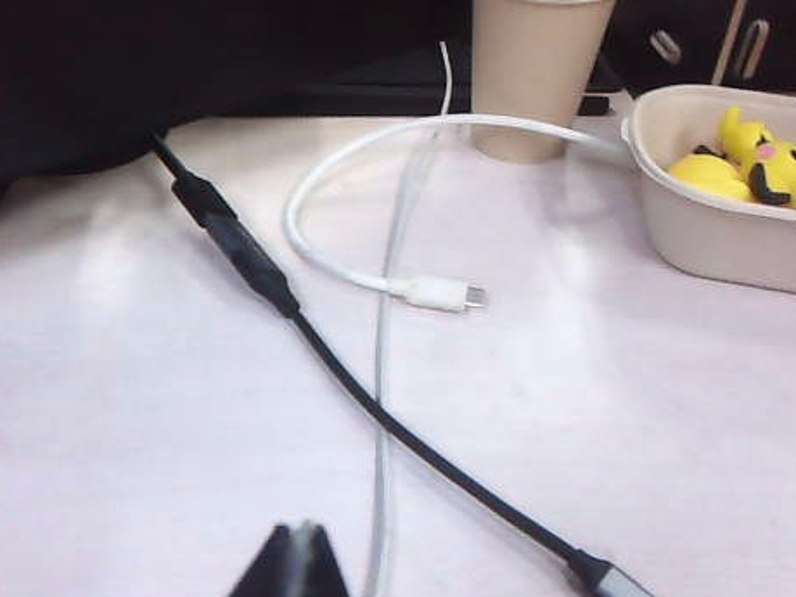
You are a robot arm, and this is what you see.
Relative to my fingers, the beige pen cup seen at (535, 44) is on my right.
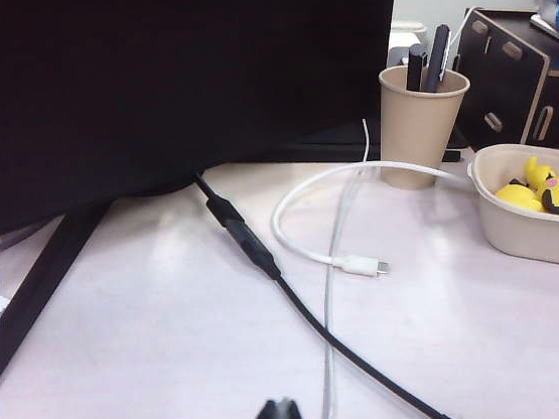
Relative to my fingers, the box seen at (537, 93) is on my right.
